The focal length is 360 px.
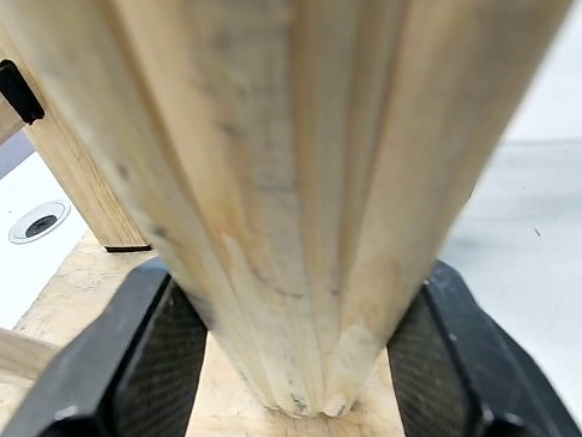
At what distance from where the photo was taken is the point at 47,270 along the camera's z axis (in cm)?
25.8

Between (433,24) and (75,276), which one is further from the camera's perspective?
(75,276)

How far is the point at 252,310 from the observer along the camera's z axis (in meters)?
0.067

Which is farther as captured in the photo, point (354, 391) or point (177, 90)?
point (354, 391)

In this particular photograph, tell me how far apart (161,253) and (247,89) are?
0.034 m

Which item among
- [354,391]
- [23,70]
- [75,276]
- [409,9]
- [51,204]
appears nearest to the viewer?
[409,9]

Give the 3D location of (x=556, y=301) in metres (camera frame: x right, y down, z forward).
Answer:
(0.125, 0.039, 0.165)

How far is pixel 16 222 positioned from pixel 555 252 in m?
0.383

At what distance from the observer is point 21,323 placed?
0.686ft

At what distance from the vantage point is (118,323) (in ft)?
0.198

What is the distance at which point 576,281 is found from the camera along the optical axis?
0.170 meters

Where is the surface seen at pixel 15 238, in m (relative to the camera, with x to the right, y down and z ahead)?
(-0.215, 0.016, 0.293)

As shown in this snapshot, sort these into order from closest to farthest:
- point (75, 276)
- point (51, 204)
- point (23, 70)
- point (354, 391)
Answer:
1. point (354, 391)
2. point (23, 70)
3. point (75, 276)
4. point (51, 204)

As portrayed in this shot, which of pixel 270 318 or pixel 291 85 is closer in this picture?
pixel 291 85

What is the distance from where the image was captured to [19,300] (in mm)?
243

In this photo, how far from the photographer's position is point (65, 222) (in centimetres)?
29.5

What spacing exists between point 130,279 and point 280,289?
30 millimetres

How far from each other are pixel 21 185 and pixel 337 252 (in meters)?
0.391

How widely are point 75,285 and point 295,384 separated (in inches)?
7.24

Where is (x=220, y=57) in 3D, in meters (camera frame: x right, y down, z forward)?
(-0.007, -0.017, 0.039)

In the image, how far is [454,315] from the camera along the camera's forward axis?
0.058m

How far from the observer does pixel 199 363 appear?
0.257 ft

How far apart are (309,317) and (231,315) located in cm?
1.6
